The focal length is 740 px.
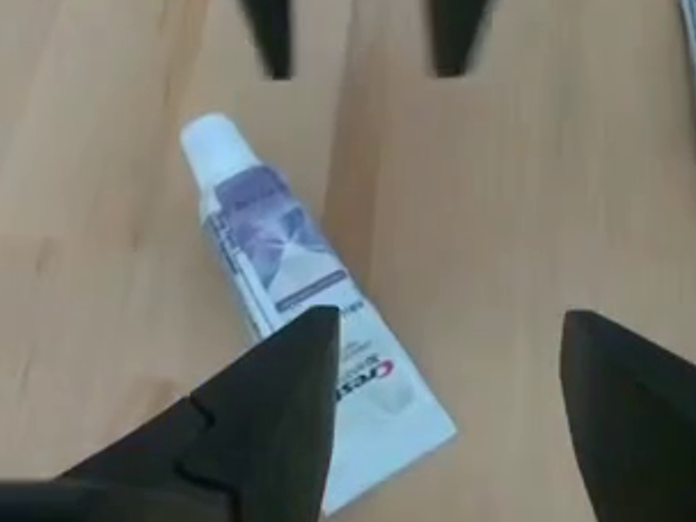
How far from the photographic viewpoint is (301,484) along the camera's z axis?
0.083 meters

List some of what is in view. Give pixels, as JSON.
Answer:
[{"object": "tube", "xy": [303, 289]}]

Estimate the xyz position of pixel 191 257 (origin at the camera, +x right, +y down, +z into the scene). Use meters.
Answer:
(-0.041, -0.001, 0.202)

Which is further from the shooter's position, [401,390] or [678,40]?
[678,40]

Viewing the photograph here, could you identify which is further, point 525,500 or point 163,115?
point 163,115

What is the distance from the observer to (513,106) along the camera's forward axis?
21.7 centimetres

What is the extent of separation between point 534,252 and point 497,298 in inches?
0.67

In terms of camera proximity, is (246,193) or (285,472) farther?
(246,193)

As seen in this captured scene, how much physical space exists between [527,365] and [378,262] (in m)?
0.047

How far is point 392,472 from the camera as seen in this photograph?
0.178 metres

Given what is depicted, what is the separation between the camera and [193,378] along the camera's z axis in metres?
0.190

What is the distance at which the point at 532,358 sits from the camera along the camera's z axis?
0.621 feet

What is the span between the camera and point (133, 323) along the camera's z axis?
7.71 inches

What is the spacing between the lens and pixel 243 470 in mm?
63

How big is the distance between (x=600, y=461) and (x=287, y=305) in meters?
0.103

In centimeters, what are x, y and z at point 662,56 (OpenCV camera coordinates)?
(9.9, -6.4, 22.4)

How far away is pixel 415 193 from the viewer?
0.207 meters

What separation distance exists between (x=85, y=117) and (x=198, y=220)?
0.160 feet
